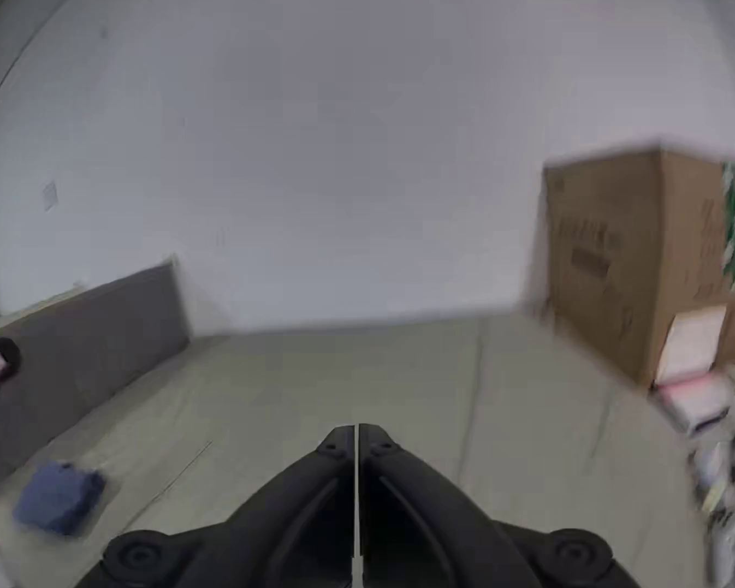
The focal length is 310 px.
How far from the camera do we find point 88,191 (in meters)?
1.18

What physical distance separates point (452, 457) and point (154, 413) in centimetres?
78.3

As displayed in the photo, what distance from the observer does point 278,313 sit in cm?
120.8

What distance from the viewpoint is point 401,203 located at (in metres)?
1.04

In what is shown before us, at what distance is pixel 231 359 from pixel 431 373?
70.8 centimetres

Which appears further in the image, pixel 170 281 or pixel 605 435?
pixel 170 281

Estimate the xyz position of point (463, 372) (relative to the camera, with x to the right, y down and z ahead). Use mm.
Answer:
(244, 195, 743)

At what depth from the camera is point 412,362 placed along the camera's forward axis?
2.747 feet

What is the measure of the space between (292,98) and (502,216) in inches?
34.33

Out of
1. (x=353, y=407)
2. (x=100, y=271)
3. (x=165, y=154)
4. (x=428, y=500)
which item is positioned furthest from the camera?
(x=100, y=271)

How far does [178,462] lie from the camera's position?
50.2 centimetres

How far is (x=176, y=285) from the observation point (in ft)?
3.92

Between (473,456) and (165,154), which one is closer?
(473,456)

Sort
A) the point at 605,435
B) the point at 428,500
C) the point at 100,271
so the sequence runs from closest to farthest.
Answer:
1. the point at 428,500
2. the point at 605,435
3. the point at 100,271

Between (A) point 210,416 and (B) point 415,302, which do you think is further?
(B) point 415,302

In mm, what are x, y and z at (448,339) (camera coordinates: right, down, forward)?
(253, 142, 942)

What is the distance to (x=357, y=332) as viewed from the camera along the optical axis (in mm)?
1130

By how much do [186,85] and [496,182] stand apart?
4.349 feet

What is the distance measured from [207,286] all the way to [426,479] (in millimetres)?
1352

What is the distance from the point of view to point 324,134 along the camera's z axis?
1005 mm

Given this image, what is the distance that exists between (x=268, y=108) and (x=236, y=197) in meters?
0.37

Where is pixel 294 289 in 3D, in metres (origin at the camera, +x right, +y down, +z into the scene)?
(-0.284, -0.017, 1.175)

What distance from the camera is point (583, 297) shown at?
765mm
